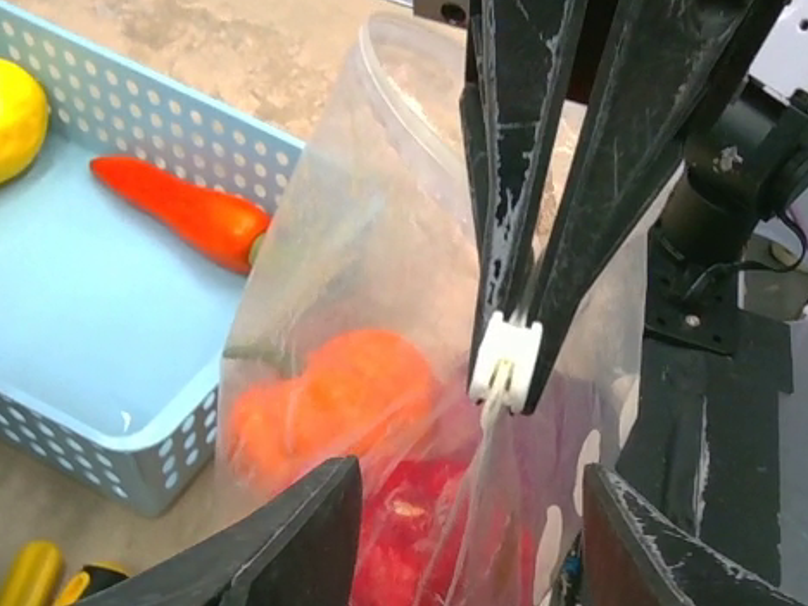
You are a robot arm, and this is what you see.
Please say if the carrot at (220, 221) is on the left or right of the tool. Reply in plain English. Going by the photo, left.
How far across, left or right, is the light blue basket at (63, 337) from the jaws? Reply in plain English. That's 9.3 inches left.
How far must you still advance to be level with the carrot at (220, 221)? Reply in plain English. 10.7 inches ahead.
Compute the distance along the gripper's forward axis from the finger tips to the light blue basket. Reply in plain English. Around 7.8 inches forward.
